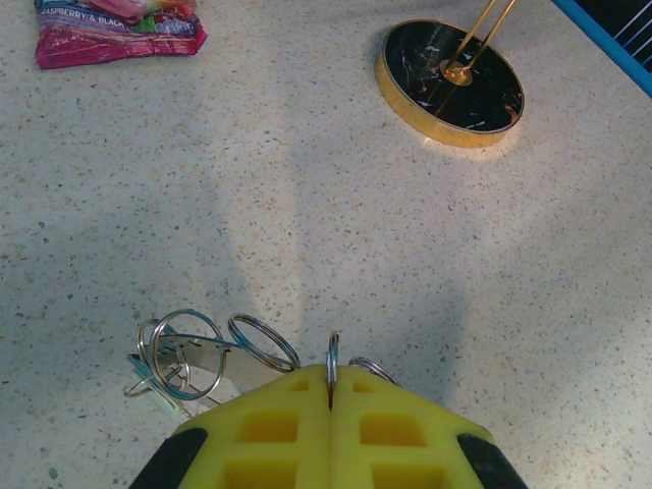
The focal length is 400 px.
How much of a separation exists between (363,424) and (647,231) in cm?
44.9

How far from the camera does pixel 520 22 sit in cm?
50.3

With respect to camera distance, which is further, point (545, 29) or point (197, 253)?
point (545, 29)

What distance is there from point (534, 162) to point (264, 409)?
1.319 feet

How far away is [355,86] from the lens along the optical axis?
37.2cm

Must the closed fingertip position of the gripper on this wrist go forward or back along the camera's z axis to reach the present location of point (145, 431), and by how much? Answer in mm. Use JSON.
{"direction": "forward", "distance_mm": 119}

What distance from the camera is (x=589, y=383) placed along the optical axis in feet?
0.97

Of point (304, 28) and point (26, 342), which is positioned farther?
point (304, 28)

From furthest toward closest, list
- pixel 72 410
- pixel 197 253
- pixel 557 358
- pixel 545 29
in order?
pixel 545 29 → pixel 557 358 → pixel 197 253 → pixel 72 410

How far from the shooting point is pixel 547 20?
20.66 inches

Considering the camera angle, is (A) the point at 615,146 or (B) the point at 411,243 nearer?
(B) the point at 411,243

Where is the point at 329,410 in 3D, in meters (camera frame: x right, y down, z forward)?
(0.001, 0.030, 0.071)

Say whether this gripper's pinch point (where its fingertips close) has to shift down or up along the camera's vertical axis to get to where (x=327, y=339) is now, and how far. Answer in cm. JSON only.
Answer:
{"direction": "down", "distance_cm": 2.8}

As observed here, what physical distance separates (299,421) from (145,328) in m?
0.19

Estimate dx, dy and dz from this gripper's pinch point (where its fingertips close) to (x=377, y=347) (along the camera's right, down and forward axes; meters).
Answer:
(0.033, 0.035, 0.173)

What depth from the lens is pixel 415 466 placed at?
0.06 meters

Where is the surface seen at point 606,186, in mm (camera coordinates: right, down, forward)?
(289, -59, 404)

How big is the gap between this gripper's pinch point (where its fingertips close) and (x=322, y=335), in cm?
16.9

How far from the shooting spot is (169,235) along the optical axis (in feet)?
0.86

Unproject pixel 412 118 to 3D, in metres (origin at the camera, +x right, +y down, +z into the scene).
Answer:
(0.079, -0.115, 0.362)

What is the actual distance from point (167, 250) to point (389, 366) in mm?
165

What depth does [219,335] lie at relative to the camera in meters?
0.24

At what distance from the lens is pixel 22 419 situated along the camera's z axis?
7.90 inches

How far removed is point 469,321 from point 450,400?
6.0 cm

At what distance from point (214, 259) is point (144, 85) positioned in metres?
0.16

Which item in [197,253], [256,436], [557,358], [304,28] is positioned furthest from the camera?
[304,28]

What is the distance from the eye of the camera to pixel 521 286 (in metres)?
0.32
